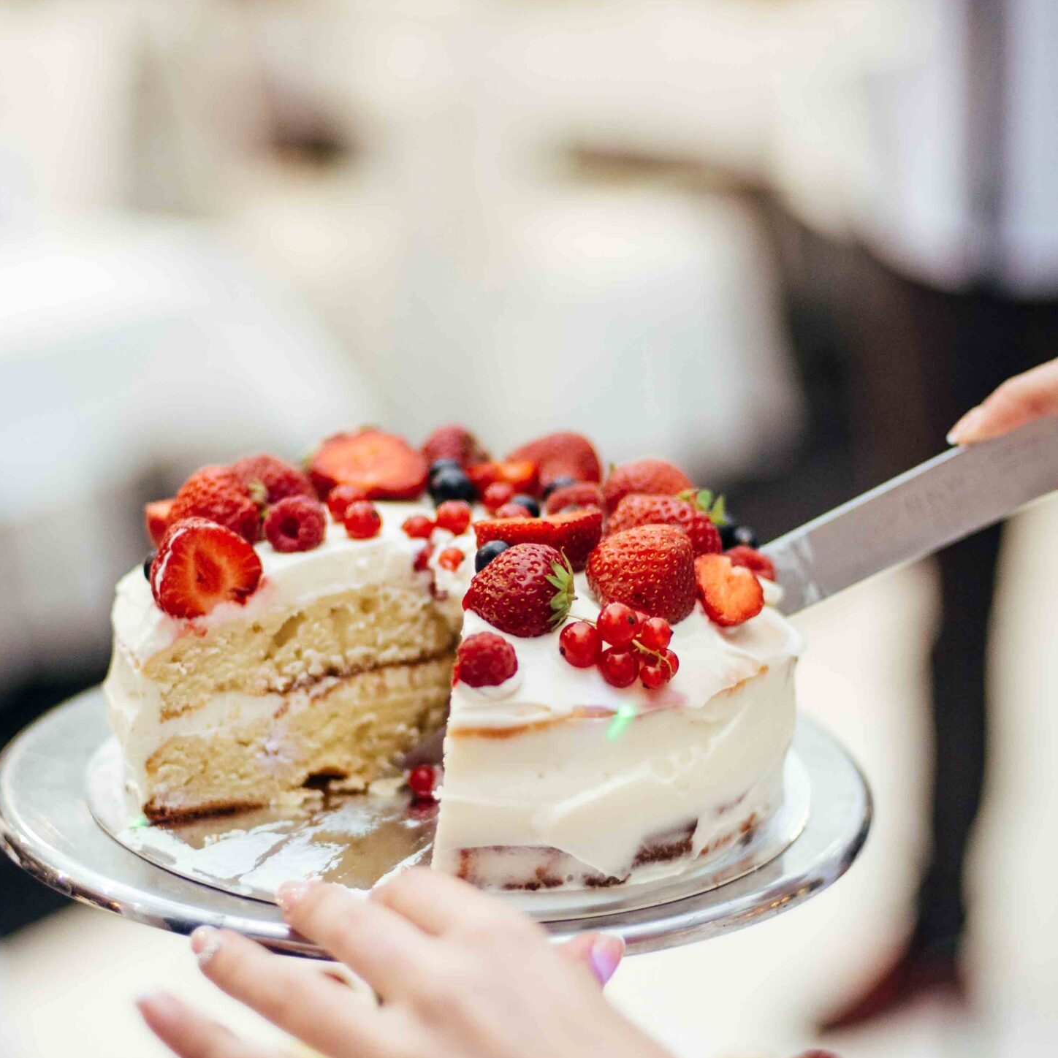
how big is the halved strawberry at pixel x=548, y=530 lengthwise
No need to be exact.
That's around 4 cm.
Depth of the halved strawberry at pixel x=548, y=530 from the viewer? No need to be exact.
Depth: 84 cm.
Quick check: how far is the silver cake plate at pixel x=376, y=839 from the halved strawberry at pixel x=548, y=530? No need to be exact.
Somewhere around 11 cm.
